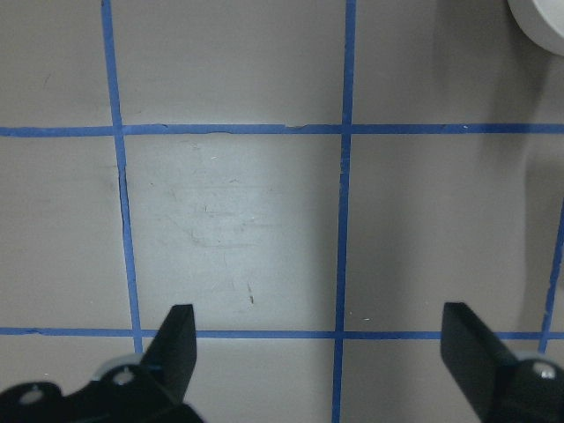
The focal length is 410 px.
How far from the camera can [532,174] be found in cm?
43.5

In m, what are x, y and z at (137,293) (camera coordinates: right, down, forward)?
(-0.175, 0.096, 0.474)

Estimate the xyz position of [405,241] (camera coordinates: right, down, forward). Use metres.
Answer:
(0.128, 0.034, 0.454)

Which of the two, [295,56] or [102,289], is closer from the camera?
[295,56]

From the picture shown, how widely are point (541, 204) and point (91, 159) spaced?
1.590 ft

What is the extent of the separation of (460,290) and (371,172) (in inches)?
6.76

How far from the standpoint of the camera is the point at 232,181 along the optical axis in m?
0.44

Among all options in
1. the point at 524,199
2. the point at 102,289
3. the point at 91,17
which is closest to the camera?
the point at 91,17

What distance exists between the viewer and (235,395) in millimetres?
504

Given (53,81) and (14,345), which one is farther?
(14,345)

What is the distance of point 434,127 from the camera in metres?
0.43

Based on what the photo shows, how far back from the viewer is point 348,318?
1.566 feet

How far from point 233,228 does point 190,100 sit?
143mm

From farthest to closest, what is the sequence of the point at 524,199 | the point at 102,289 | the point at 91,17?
the point at 102,289
the point at 524,199
the point at 91,17

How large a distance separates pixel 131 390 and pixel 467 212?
0.42 meters

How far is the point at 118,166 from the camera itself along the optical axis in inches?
17.34

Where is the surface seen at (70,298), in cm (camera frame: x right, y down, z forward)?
(-25.4, 10.2, 47.7)

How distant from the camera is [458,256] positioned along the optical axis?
45.8 cm

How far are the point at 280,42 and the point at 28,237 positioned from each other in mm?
349

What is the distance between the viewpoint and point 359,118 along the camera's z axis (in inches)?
16.72

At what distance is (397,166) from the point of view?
1.429 ft

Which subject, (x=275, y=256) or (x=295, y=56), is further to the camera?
(x=275, y=256)

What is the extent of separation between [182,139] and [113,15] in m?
0.14
